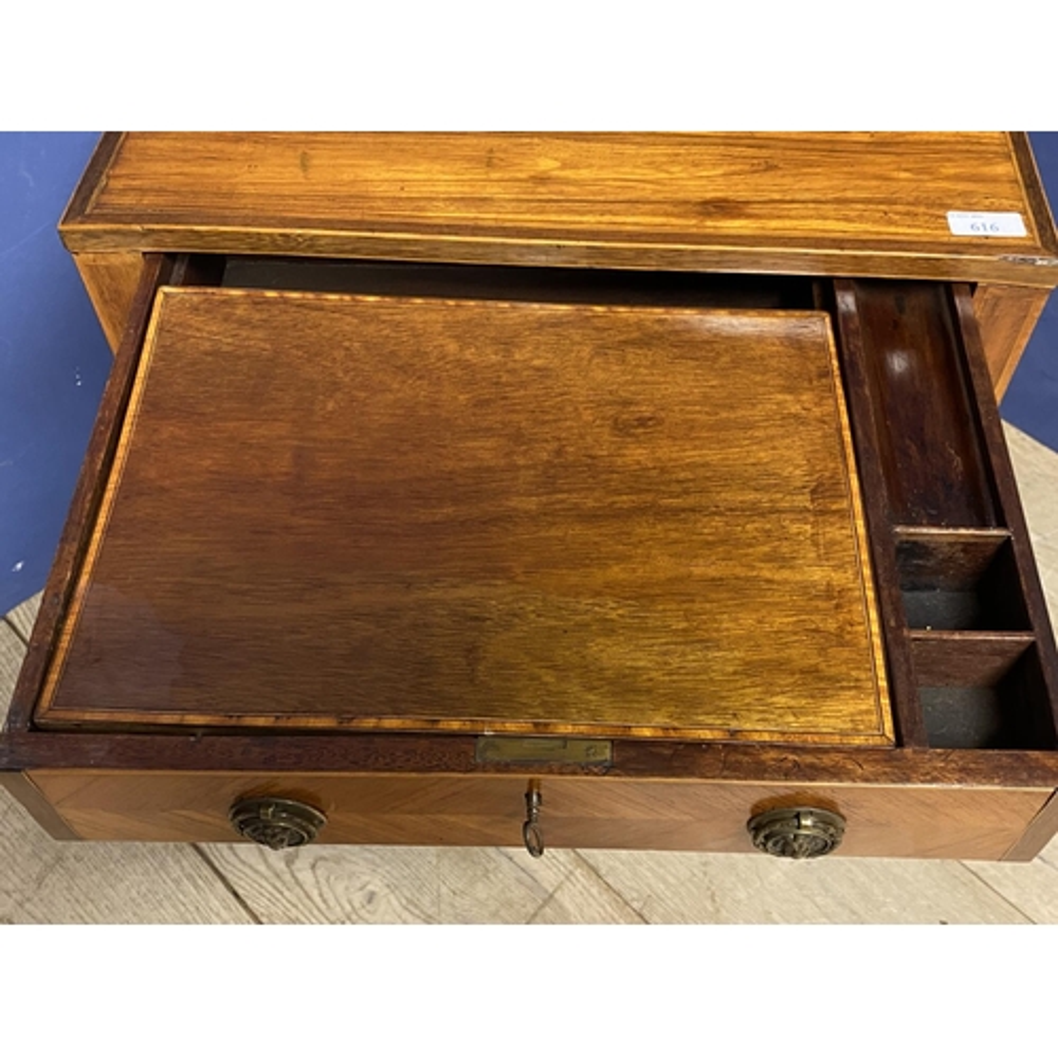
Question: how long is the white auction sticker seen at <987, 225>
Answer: 4.4 cm

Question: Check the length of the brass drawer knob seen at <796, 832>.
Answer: 4.8 cm

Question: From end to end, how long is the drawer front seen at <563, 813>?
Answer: 51.4 cm

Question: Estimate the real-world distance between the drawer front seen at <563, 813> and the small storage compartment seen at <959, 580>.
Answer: 26.7 cm

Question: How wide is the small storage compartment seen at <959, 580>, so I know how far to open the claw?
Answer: 5.7 cm

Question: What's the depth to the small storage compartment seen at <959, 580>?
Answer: 101.4 cm

